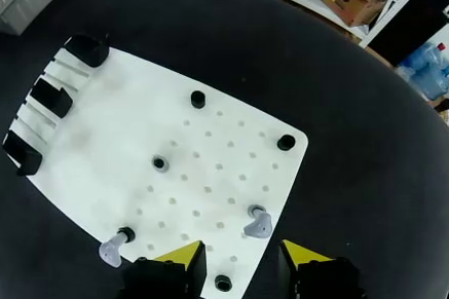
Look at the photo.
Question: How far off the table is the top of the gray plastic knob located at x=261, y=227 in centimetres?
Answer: 4.1 centimetres.

